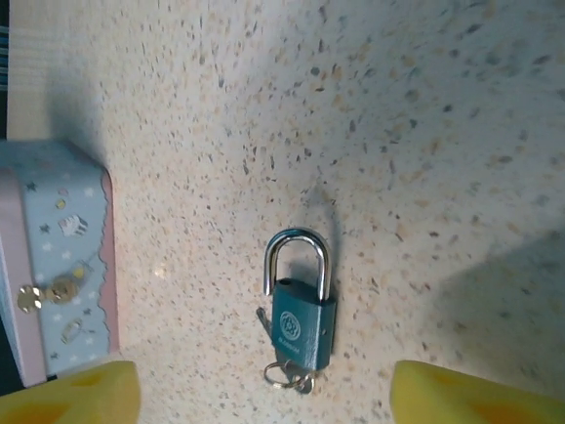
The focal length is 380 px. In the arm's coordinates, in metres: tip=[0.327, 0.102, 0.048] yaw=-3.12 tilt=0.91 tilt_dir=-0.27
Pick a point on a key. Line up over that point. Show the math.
Key: at (290, 374)
Going straight down, the gripper lands at: (368, 329)
Gap right in the image: about -0.030 m
Gap up in the image: about -0.028 m
Image right, in the arm's axes = (cos(yaw), sin(yaw)) = (cos(-3.12), sin(-3.12)) = (-1.000, -0.022)
Image up, in the arm's axes = (-sin(yaw), cos(yaw)) = (0.022, -1.000)
Move = gap right * image right + gap up * image up = -0.030 * (-1.000, -0.022) + (-0.028) * (0.022, -1.000) = (0.029, 0.029) m
Target = tip + move = (0.327, 0.102) + (0.029, 0.029) = (0.356, 0.131) m
Length of the move = sqrt(0.029^2 + 0.029^2) = 0.041 m
Already lined up (within 0.02 m)? 0.041 >= 0.02, so no
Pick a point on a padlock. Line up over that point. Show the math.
Padlock: at (299, 316)
Going straight down, the gripper lands at: (368, 329)
Gap right in the image: about -0.019 m
Gap up in the image: about 0.001 m
Image right, in the arm's axes = (cos(yaw), sin(yaw)) = (cos(-3.12), sin(-3.12)) = (-1.000, -0.022)
Image up, in the arm's axes = (-sin(yaw), cos(yaw)) = (0.022, -1.000)
Move = gap right * image right + gap up * image up = -0.019 * (-1.000, -0.022) + 0.001 * (0.022, -1.000) = (0.019, -0.001) m
Target = tip + move = (0.327, 0.102) + (0.019, -0.001) = (0.346, 0.101) m
Length of the move = sqrt(0.019^2 + (-0.001)^2) = 0.019 m
Already lined up (within 0.02 m)? 0.019 < 0.02, so yes
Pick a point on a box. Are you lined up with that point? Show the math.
Box: at (53, 243)
Going straight down, the gripper lands at: (368, 329)
Gap right in the image: about -0.227 m
Gap up in the image: about -0.007 m (measured parallel to the ground, though from here the point appears above the landing spot)
Image right, in the arm's axes = (cos(yaw), sin(yaw)) = (cos(-3.12), sin(-3.12)) = (-1.000, -0.022)
Image up, in the arm's axes = (-sin(yaw), cos(yaw)) = (0.022, -1.000)
Move = gap right * image right + gap up * image up = -0.227 * (-1.000, -0.022) + (-0.007) * (0.022, -1.000) = (0.227, 0.012) m
Target = tip + move = (0.327, 0.102) + (0.227, 0.012) = (0.554, 0.114) m
Length of the move = sqrt(0.227^2 + 0.012^2) = 0.227 m
Lined up (within 0.02 m)? 0.227 >= 0.02, so no
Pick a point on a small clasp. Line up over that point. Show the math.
Small clasp: at (38, 293)
Going straight down, the gripper lands at: (368, 329)
Gap right in the image: about -0.234 m
Gap up in the image: about -0.043 m (measured parallel to the ground, though from here the point appears above the landing spot)
Image right, in the arm's axes = (cos(yaw), sin(yaw)) = (cos(-3.12), sin(-3.12)) = (-1.000, -0.022)
Image up, in the arm's axes = (-sin(yaw), cos(yaw)) = (0.022, -1.000)
Move = gap right * image right + gap up * image up = -0.234 * (-1.000, -0.022) + (-0.043) * (0.022, -1.000) = (0.233, 0.048) m
Target = tip + move = (0.327, 0.102) + (0.233, 0.048) = (0.560, 0.150) m
Length of the move = sqrt(0.233^2 + 0.048^2) = 0.238 m
Already lined up (within 0.02 m)? 0.238 >= 0.02, so no
